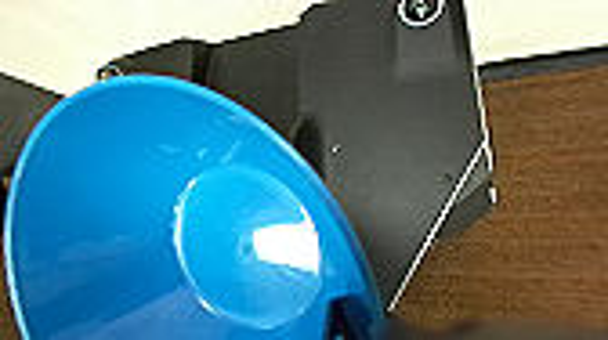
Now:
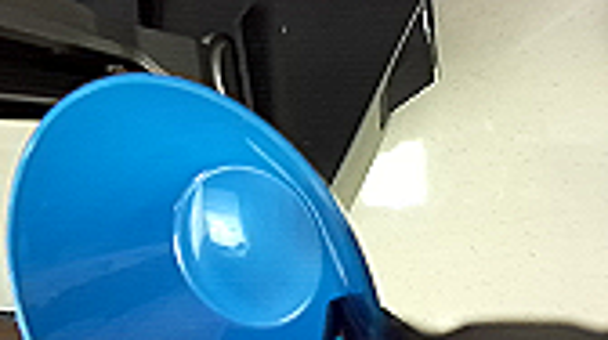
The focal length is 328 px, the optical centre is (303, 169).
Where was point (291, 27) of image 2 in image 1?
[343, 148]
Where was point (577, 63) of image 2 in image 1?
out of view
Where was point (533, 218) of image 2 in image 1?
out of view
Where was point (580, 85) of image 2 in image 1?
out of view
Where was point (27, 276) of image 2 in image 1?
moved
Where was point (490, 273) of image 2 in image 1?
out of view
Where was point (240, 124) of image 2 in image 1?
on the gripper
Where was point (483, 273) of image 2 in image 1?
out of view
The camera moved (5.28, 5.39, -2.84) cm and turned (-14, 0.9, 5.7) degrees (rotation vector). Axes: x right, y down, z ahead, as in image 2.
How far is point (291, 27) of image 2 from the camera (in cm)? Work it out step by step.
Same point in image 1: (343, 148)
Lens distortion: small
With the camera's turn undone = (343, 148) rotated by (14, -0.9, -5.7) degrees = (333, 61)
Shift in x = 333 - 291 = 42 px
Pixels from centre = 333 - 303 = 30 px
Depth = (focal length * move right - pixels from centre * move ahead) / shift = (328 * 5.28 - 30 * (-2.84)) / 42 = (1731.84 - (-85.2)) / 42 = 1817.04 / 42 = 43.3 cm
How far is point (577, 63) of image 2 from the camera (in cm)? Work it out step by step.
Same point in image 1: out of view, so can't triangulate
Depth by eye ≈ 58.9 cm
